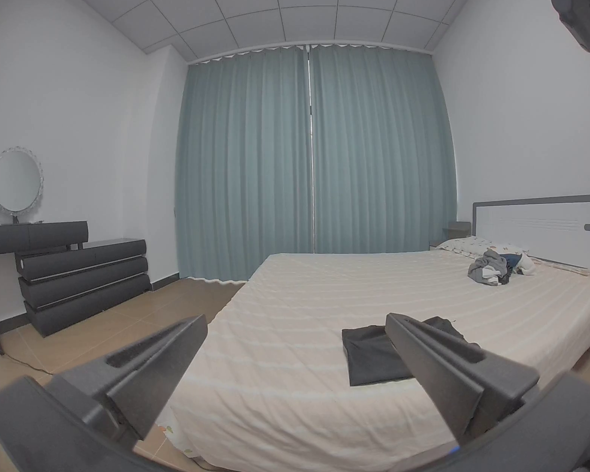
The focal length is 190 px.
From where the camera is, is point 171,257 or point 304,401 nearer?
point 304,401

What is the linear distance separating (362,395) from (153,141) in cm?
248.7

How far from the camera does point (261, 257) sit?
2069mm

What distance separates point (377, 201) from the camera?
6.301 ft

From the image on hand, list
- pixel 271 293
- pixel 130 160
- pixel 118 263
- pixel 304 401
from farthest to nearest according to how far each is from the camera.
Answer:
pixel 130 160, pixel 118 263, pixel 271 293, pixel 304 401

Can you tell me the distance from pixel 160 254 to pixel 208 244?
1.832ft

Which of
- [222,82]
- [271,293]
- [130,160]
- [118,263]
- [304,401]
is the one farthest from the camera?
[222,82]

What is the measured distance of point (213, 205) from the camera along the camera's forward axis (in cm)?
205.8

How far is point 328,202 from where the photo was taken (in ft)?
6.44

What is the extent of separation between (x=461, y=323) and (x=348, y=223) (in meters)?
1.55

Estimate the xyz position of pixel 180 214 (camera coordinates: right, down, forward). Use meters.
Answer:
(-1.358, -0.240, 2.101)

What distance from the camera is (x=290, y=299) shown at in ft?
2.48

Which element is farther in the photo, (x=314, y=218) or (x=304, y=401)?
(x=314, y=218)

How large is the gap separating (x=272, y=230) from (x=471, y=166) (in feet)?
7.27

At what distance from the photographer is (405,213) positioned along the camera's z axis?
6.246 feet

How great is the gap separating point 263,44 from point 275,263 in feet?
8.48

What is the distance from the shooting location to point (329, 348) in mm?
453

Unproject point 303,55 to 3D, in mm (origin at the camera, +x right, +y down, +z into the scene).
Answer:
(102, -2168, 1781)

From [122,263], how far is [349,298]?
194.2cm

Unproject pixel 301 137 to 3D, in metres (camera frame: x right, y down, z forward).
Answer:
(0.066, -1.035, 1.899)

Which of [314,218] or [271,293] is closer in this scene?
[271,293]

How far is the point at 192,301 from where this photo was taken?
1.57m

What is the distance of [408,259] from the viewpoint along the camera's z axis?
4.464ft
